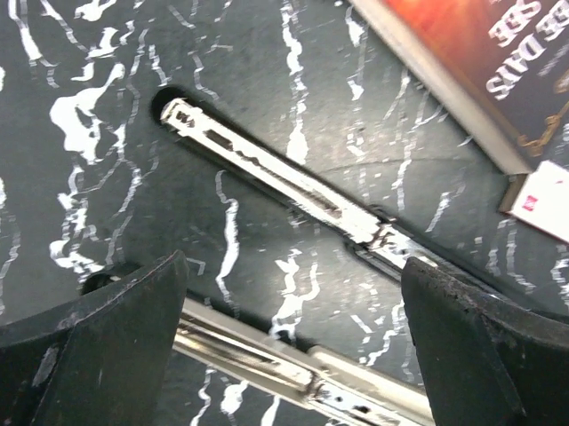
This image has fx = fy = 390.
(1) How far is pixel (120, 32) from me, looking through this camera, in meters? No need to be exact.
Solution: 0.22 m
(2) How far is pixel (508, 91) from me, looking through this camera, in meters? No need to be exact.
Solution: 0.22 m
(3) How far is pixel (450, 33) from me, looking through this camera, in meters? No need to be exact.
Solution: 0.21 m
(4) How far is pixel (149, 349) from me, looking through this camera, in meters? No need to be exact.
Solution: 0.12 m
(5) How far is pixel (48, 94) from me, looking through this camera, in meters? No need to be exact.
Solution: 0.22 m
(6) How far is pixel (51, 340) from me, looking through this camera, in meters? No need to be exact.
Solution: 0.07 m
